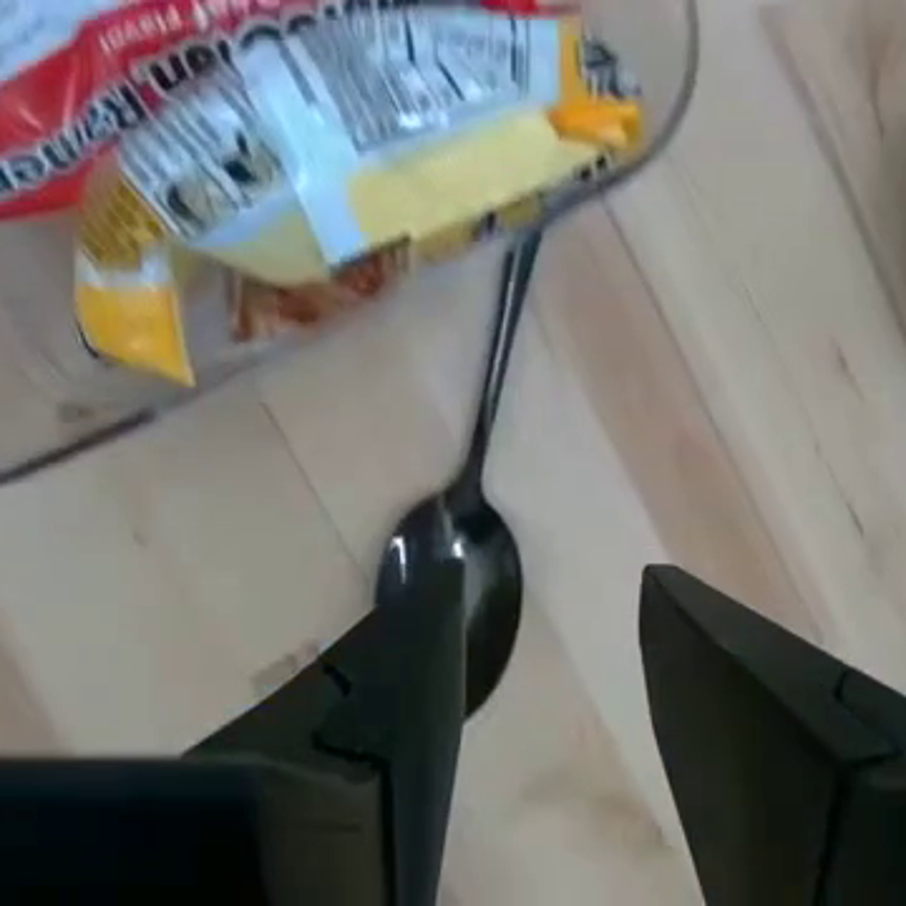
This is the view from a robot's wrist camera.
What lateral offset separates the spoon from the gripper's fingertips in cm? left: 2.0cm
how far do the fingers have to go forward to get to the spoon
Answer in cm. approx. 12.4cm
